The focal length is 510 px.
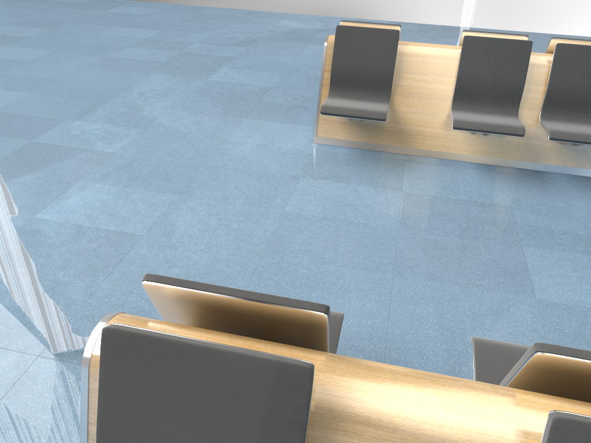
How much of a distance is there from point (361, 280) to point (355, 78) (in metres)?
1.94

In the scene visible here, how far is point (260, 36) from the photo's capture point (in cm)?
740

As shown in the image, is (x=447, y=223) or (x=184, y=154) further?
(x=184, y=154)

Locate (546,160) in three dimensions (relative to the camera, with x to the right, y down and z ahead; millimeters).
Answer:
(1929, -473, 3937)

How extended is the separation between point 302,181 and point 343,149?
0.67m

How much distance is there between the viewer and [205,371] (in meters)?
1.12

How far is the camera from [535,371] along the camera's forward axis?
123cm

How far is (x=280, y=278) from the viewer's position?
2.74 m

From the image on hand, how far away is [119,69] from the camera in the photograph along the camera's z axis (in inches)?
229

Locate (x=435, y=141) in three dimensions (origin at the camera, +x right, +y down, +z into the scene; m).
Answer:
(1.11, -0.64, 4.07)

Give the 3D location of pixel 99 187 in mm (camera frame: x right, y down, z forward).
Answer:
(-1343, -231, 3509)

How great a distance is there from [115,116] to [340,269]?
2.85 meters

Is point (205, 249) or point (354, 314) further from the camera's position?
point (205, 249)

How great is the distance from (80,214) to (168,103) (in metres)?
2.06

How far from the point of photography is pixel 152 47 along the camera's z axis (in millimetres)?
6709

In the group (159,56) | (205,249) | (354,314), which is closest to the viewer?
(354,314)

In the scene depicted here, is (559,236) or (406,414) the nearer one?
(406,414)

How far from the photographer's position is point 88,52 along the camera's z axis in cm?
640

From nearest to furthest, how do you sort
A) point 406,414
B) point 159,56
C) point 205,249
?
point 406,414, point 205,249, point 159,56

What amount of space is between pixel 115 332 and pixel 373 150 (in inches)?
130

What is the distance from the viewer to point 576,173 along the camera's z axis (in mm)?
3910

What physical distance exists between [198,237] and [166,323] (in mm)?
1733

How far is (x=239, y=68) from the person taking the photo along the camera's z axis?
5998 mm
